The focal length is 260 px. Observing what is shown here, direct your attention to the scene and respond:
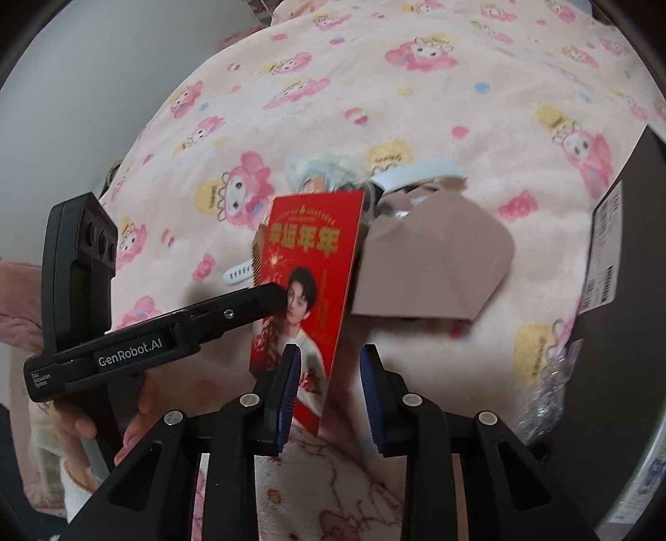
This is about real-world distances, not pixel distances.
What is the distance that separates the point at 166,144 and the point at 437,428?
50.8cm

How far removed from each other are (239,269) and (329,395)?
5.36 inches

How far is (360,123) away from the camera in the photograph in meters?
0.214

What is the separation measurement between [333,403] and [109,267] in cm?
19.0

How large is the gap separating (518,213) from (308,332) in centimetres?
16.5

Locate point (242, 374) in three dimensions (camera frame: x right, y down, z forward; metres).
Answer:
(-0.072, 0.074, 0.193)

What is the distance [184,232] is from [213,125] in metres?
0.193

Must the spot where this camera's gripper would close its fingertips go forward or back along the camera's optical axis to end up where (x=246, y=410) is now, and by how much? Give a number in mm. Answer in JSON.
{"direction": "back", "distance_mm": 56}

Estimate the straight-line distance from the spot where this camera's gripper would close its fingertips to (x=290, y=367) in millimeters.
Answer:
33

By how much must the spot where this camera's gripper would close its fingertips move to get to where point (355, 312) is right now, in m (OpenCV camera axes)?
(0.011, -0.023, -0.006)

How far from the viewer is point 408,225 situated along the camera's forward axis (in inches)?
5.22

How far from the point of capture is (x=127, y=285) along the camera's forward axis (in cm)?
25.9

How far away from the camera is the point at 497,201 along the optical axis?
0.150 metres

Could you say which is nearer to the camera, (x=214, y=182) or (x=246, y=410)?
(x=246, y=410)

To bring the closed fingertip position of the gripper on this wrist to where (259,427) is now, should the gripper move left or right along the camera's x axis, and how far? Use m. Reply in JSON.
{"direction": "left", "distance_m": 0.023}

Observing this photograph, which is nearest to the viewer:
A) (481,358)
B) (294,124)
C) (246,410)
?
(246,410)

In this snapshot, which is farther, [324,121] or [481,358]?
[324,121]

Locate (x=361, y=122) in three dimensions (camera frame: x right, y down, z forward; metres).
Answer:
(0.031, -0.158, 0.214)

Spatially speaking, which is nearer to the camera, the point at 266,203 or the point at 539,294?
the point at 539,294

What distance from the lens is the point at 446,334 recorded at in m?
0.138

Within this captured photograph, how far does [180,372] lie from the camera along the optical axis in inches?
7.78

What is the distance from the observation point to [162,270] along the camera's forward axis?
0.846 feet

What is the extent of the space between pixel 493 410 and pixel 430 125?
8.96 inches

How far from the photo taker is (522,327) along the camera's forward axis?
125 mm

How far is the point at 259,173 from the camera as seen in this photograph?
9.15 inches

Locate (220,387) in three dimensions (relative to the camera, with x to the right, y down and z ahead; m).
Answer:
(-0.092, 0.086, 0.191)

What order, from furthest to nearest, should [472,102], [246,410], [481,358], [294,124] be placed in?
[294,124] > [472,102] > [481,358] > [246,410]
